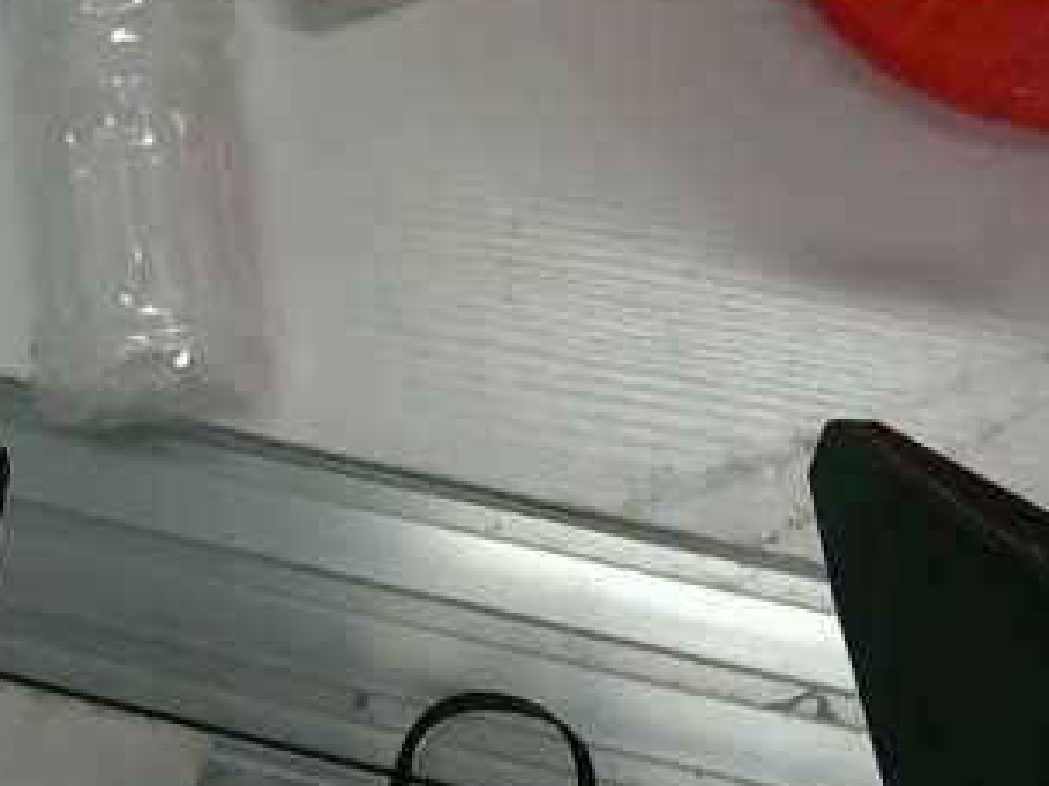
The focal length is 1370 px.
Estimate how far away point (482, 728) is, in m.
0.359
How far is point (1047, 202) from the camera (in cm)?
37.4
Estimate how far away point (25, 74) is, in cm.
37.4
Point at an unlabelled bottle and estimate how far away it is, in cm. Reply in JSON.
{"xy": [150, 330], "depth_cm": 34.7}
